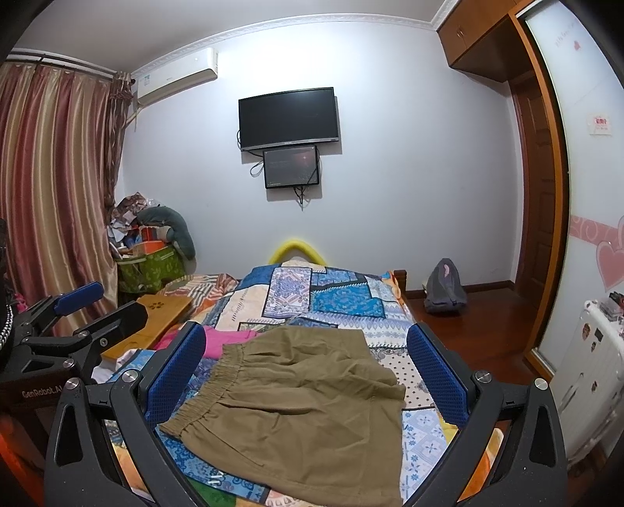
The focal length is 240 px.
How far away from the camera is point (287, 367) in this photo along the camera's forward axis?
1.534 feet

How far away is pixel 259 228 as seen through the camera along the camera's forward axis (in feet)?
6.157

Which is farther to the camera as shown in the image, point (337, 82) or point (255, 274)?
point (337, 82)

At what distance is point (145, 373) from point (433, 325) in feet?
5.810

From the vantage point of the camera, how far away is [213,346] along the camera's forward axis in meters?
0.621

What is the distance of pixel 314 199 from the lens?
69.90 inches

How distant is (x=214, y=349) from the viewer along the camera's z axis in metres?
0.608

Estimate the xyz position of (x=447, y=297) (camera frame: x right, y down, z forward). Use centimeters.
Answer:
(103.1, 28.1, 151.3)

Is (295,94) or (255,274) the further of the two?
(295,94)

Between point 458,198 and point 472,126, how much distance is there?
68.1cm

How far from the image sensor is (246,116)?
1.562 m

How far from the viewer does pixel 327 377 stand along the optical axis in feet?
1.404

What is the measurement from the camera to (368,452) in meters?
0.261

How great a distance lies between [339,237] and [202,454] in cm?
171.8

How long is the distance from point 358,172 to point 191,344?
5.866ft

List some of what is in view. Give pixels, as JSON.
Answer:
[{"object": "pink garment", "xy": [218, 339]}]

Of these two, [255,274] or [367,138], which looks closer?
[255,274]

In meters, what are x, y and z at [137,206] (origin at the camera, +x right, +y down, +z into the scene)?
(-1.526, -0.483, 1.782)
